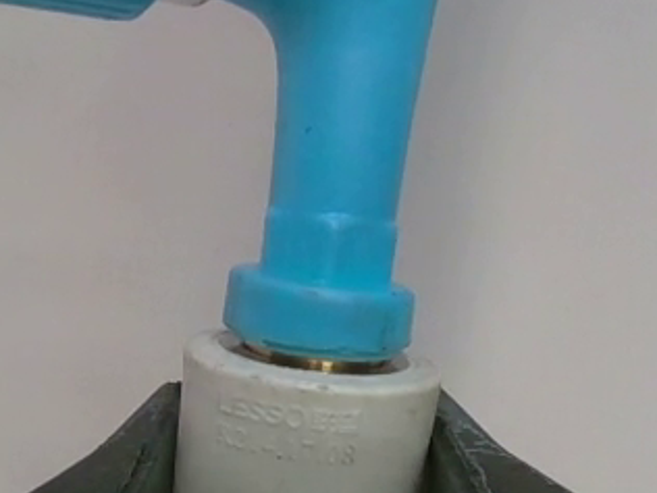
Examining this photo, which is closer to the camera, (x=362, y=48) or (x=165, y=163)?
(x=362, y=48)

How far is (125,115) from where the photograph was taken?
0.529 metres

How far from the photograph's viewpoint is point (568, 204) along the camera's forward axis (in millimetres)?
377

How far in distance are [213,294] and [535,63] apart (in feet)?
0.691

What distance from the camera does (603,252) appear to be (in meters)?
0.364

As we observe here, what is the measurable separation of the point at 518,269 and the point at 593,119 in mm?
78

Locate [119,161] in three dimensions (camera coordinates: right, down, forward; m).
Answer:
(-0.134, -0.054, 0.521)

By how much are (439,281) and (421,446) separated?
28.4 centimetres

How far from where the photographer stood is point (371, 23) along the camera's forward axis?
0.118 m

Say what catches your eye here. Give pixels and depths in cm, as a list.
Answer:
- white-grey pipe fitting [304,454]: 10.7 cm

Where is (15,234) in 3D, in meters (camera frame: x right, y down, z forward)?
(-0.215, -0.008, 0.552)

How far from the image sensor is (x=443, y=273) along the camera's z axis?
15.63 inches

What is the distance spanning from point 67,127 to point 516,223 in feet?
1.055

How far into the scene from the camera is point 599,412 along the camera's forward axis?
34.6cm

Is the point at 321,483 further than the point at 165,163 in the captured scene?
No

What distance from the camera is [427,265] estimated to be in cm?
40.2

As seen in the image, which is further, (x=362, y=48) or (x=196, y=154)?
(x=196, y=154)

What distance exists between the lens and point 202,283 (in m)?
0.464
